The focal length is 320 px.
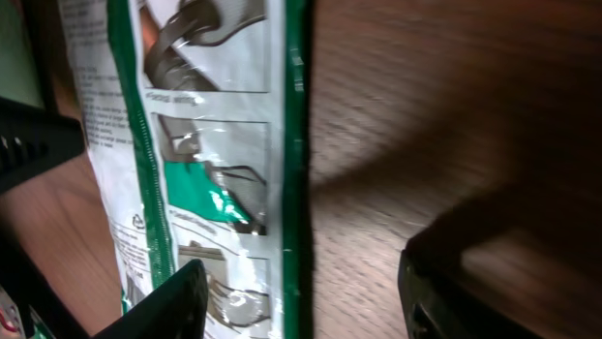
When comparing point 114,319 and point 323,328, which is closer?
point 323,328

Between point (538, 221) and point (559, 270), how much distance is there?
0.043 feet

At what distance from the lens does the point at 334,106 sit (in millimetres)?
93

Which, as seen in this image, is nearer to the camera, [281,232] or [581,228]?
[581,228]

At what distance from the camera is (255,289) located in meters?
0.118

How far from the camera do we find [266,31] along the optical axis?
91 millimetres

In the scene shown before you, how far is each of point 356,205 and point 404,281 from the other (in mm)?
25

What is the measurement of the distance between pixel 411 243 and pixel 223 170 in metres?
0.065

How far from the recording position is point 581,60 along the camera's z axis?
6.3 centimetres

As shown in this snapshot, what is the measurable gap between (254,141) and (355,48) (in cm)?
4.2

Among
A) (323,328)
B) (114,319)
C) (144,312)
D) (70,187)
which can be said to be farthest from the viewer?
(114,319)

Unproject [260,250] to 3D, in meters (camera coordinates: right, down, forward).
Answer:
(-0.014, 0.029, 0.113)

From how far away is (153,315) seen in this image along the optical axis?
0.062m

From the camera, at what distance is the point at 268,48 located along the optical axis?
0.092 m

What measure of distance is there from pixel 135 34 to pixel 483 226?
0.129m

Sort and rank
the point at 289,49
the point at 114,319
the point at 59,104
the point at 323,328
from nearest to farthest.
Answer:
1. the point at 289,49
2. the point at 323,328
3. the point at 59,104
4. the point at 114,319

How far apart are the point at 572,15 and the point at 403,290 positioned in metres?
0.075

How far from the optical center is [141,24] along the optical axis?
0.360ft

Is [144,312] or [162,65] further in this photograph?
[162,65]

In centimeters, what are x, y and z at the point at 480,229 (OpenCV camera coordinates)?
(4.7, 1.5, 8.2)

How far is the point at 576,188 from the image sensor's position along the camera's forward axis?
0.069 m

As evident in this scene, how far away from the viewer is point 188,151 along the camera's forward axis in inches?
4.42

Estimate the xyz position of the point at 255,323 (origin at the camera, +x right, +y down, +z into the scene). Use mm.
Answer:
(-18, 61, 124)
